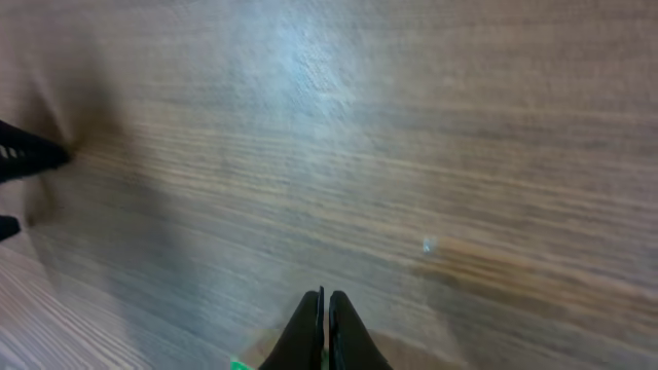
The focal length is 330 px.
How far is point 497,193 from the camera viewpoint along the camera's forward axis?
113 mm

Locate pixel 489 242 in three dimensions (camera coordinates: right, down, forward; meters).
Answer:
(0.057, 0.020, 0.116)

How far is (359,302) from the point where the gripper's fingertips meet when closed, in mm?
52

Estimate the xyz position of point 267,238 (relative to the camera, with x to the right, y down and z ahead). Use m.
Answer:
(-0.028, 0.026, 0.161)

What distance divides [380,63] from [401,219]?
61mm

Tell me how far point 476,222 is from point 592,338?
0.162 feet

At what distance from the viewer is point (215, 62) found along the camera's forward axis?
0.164 meters

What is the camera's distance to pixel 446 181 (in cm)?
12.1

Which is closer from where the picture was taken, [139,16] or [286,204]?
[286,204]

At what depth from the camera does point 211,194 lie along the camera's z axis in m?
0.176

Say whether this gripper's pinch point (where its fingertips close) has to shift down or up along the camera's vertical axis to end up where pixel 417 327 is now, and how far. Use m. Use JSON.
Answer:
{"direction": "down", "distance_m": 0.022}

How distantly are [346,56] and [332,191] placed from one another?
5.5 centimetres

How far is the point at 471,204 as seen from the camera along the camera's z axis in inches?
4.63

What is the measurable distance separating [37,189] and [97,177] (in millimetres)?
86

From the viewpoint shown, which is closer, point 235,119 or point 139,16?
point 235,119

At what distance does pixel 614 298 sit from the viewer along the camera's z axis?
10.1cm

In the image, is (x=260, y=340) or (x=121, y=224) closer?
(x=260, y=340)

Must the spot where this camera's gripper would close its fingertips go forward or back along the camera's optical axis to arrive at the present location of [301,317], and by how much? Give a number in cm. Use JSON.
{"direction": "back", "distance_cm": 2.0}

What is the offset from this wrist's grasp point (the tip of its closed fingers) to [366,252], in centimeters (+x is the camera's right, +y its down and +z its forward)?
(1.7, -0.7, 4.4)

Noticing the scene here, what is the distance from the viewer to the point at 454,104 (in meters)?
0.117

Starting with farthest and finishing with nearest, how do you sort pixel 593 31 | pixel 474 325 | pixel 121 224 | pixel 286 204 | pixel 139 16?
pixel 121 224 → pixel 139 16 → pixel 286 204 → pixel 474 325 → pixel 593 31

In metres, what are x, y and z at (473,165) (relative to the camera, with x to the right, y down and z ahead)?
(0.052, -0.006, 0.116)

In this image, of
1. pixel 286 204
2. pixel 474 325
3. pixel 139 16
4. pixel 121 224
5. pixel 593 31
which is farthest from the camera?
pixel 121 224

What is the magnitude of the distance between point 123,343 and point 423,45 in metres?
0.264

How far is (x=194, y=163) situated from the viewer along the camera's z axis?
179mm

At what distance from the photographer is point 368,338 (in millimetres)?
66
